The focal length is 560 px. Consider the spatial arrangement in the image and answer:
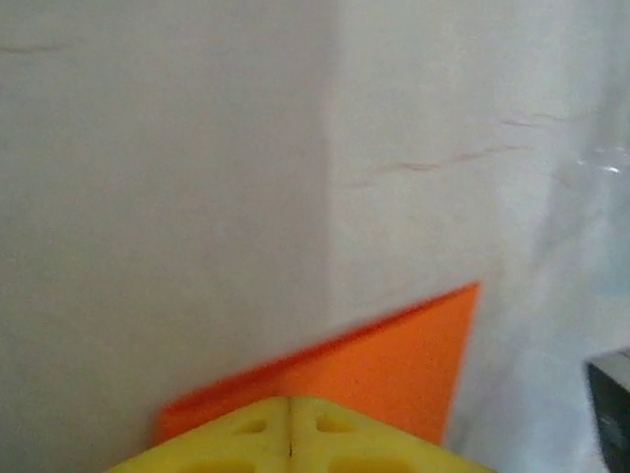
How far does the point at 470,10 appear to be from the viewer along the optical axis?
0.108 metres

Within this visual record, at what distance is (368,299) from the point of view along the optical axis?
0.113 m

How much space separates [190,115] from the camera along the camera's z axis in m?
0.069

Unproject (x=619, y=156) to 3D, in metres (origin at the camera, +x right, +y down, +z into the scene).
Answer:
(0.113, -0.030, 0.211)

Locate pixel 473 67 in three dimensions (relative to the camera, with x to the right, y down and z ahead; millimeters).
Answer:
(33, -35, 115)

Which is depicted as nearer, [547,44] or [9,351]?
[9,351]

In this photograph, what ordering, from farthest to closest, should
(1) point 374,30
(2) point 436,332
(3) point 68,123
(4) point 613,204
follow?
(4) point 613,204 > (2) point 436,332 > (1) point 374,30 > (3) point 68,123

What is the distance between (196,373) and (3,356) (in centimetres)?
2.9

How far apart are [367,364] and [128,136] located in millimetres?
72

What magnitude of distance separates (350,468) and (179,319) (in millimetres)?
30

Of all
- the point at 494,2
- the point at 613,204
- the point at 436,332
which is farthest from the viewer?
the point at 613,204

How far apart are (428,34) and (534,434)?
0.199 metres

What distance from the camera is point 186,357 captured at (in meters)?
0.081

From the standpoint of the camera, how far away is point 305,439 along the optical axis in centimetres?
7.5

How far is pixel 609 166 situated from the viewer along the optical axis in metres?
0.206

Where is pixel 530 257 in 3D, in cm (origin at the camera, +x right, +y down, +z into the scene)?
(6.5, 0.6, 17.3)

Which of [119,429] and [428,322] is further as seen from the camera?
[428,322]

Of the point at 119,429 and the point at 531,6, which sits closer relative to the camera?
the point at 119,429

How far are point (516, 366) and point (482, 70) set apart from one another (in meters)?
0.115

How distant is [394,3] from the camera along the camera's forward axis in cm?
9.1

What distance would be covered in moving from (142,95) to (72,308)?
2.6 centimetres

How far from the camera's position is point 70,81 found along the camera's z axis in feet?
0.186

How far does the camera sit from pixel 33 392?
0.065 m
